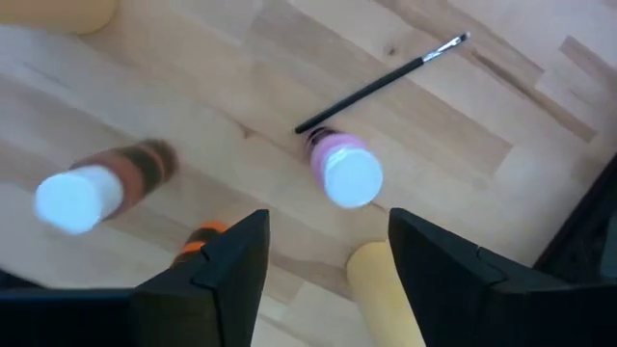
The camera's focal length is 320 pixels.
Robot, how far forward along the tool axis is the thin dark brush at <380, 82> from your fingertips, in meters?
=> 0.139 m or so.
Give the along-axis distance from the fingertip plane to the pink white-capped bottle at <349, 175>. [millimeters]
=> About 33 mm, forward only.
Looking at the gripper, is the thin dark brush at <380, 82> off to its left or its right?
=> For the thin dark brush at <380, 82>, it's right.
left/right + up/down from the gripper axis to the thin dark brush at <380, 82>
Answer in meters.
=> It's 0.043 m to the right and 0.036 m up.
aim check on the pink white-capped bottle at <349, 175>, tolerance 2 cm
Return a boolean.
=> true
